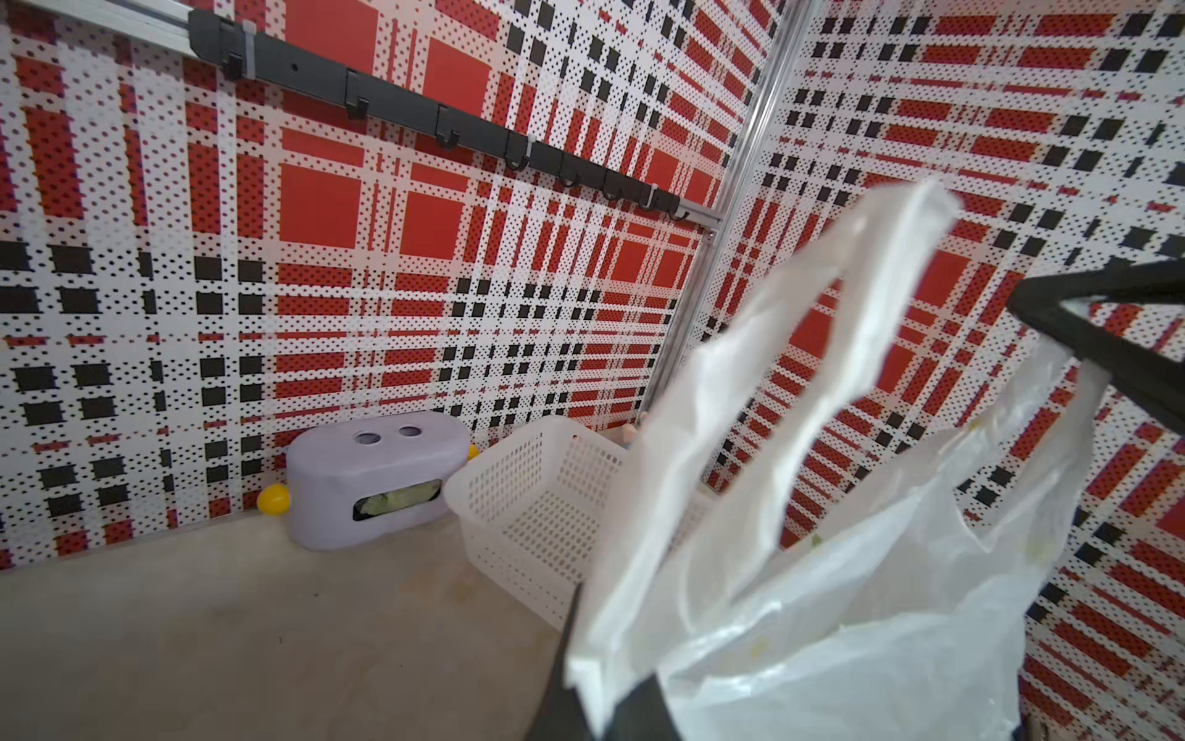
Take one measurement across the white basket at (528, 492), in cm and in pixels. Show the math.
Real size ≈ 24.8 cm
Edges: (493, 580), (563, 416)
Apparent size = √((563 - 493)² + (580 - 416)²) = 178 px
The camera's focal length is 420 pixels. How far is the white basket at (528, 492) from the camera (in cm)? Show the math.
Depth = focal length · real size / apparent size = 420 · 24.8 / 178 = 58.5 cm
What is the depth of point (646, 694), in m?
0.06
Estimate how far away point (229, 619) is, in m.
0.39
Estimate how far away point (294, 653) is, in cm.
38.5
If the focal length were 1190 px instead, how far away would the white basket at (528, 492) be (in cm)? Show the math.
Depth = focal length · real size / apparent size = 1190 · 24.8 / 178 = 165.8 cm
